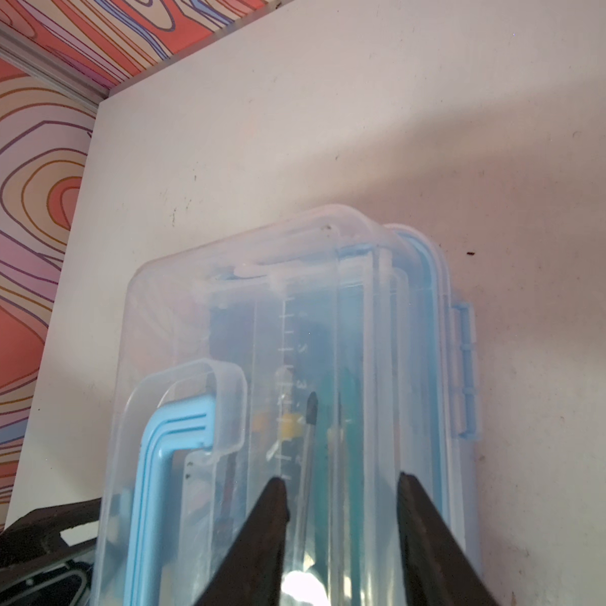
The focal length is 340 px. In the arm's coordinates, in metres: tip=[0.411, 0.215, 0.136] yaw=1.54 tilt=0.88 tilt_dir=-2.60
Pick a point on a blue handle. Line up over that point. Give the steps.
Blue handle: pixel (180, 427)
Spot straight below the gripper: (346, 489)
Gap right in the image ≈ -0.057 m
Gap up in the image ≈ 0.014 m
Image right, in the arm's axes = (cos(yaw), sin(yaw)) = (cos(1.54), sin(1.54)) = (0.031, 1.000)
Image up, in the arm's axes = (-sin(yaw), cos(yaw)) = (-1.000, 0.031)
Move = gap right · image right + gap up · image up = -0.057 · (0.031, 1.000) + 0.014 · (-1.000, 0.031) = (-0.016, -0.057) m
Target = tip + move = (0.411, 0.215) + (-0.016, -0.057) = (0.395, 0.158) m
Length of the move = √((-0.016)² + (-0.057)²) = 0.059 m
Lined up to begin with (within 0.02 m)? 0.059 ≥ 0.02, so no
